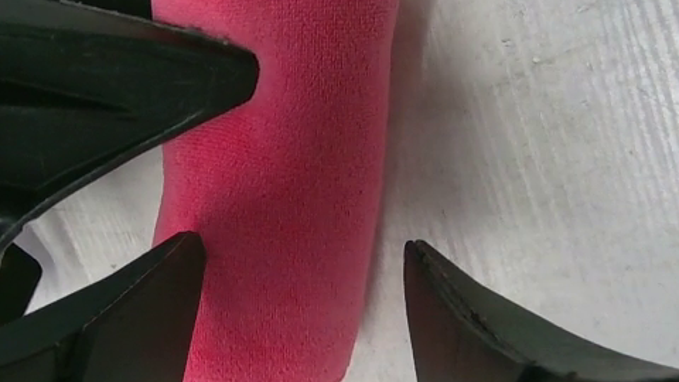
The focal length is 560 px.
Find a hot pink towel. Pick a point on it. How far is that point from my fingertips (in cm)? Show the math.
Where the fingertips would meet: pixel (300, 250), depth ~ 14.9 cm
Hot pink towel: pixel (280, 123), depth ~ 15.2 cm
Forward = object depth - fingertip depth = 15.2 - 14.9 = 0.3 cm
Right of the fingertips ~ -0.6 cm
Down from the fingertips ~ -3.4 cm
Total distance = sqrt(forward**2 + right**2 + down**2) = sqrt(0.3**2 + (-0.6)**2 + (-3.4)**2) = 3.5 cm
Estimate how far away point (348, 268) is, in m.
0.171
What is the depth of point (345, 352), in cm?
18.1
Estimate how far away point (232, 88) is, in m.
0.148
